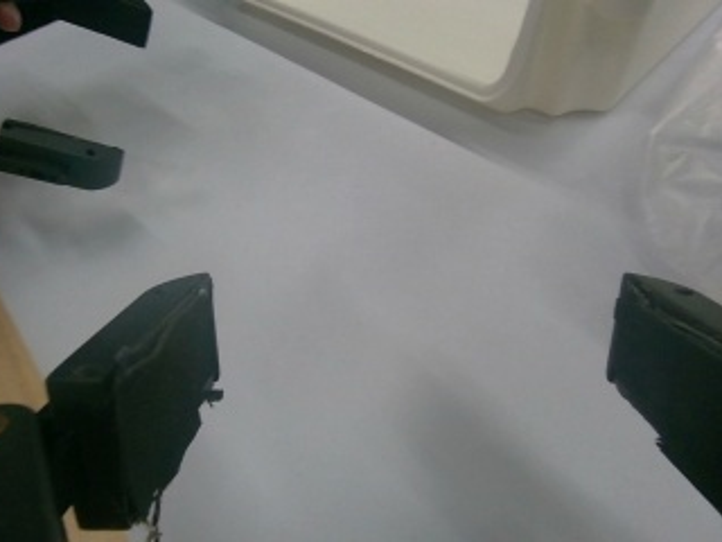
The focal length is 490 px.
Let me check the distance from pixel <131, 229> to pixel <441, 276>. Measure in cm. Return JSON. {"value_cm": 13.9}
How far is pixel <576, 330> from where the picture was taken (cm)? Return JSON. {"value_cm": 16.4}
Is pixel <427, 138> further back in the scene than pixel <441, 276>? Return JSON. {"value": true}
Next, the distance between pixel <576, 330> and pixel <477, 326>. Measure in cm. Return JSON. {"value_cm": 3.3}
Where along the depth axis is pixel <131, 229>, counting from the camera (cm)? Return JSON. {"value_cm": 22.1}
